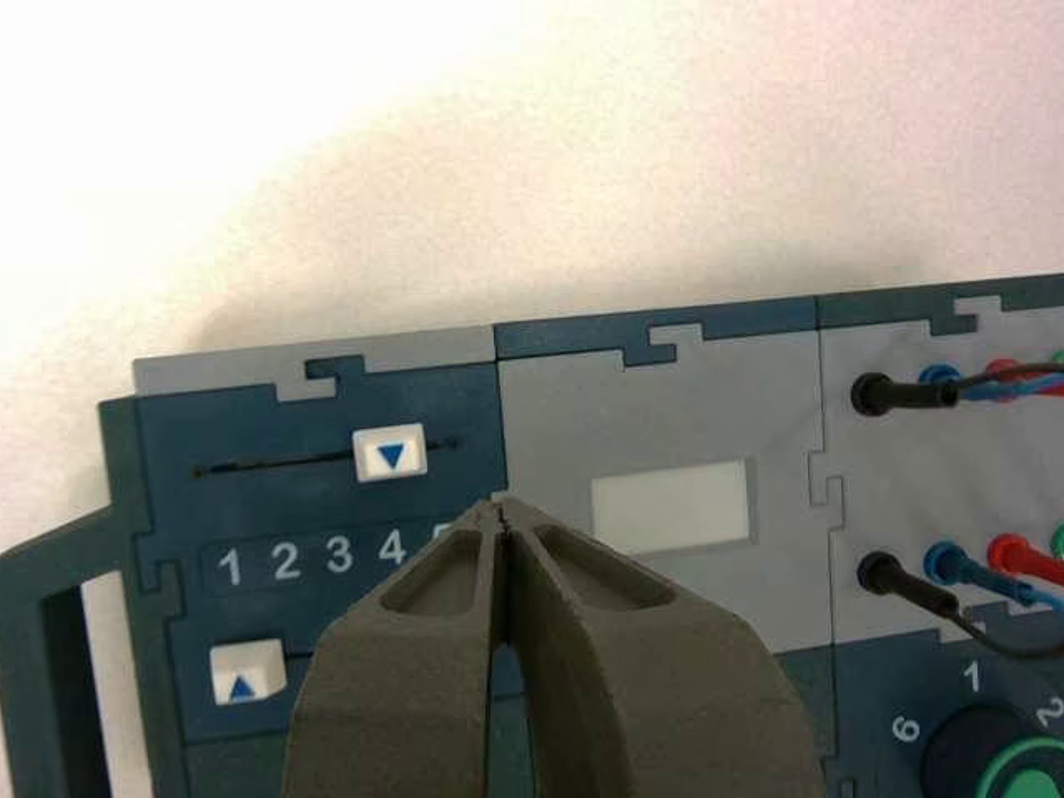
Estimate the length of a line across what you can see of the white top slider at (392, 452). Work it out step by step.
Real size ≈ 1.9 cm
Edge pixels: (355, 457), (424, 448)
Size in the image = sqrt((424 - 355)^2 + (457 - 448)^2) = 70 px
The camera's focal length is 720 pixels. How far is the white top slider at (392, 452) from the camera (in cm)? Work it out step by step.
Distance = focal length * real size / size in the image = 720 * 1.9 / 70 = 19.5 cm
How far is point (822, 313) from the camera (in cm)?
21.5
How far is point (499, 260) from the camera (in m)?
0.288
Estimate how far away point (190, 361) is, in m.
0.193
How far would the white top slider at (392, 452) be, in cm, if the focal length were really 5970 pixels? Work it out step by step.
Distance = focal length * real size / size in the image = 5970 * 1.9 / 70 = 162.0 cm
